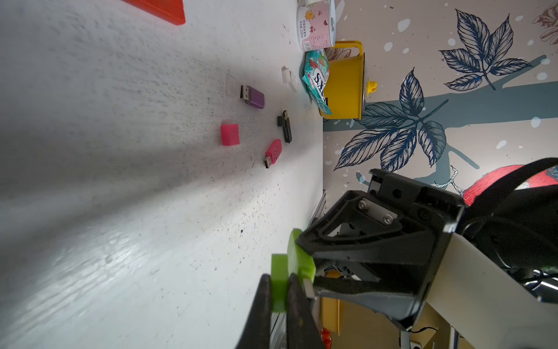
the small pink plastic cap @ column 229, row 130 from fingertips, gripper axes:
Left: 43 mm, up: 39 mm, forward: 111 mm
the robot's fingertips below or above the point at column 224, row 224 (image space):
Below
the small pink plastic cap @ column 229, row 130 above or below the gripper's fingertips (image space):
Above
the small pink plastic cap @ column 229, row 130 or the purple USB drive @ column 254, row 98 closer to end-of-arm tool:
The small pink plastic cap
